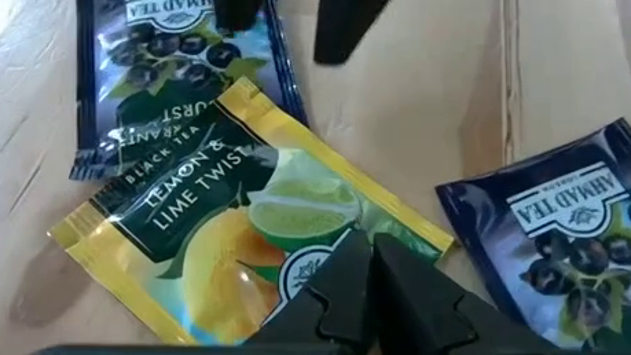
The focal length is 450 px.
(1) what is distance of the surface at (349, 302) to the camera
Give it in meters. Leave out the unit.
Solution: 0.069
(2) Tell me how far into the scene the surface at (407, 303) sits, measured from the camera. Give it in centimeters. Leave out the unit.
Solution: 7.2
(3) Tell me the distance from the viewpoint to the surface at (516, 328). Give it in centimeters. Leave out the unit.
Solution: 6.1
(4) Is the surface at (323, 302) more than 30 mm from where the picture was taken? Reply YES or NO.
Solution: YES
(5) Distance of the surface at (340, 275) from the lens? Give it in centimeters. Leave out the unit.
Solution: 7.9
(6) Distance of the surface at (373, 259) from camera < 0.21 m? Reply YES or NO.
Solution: YES
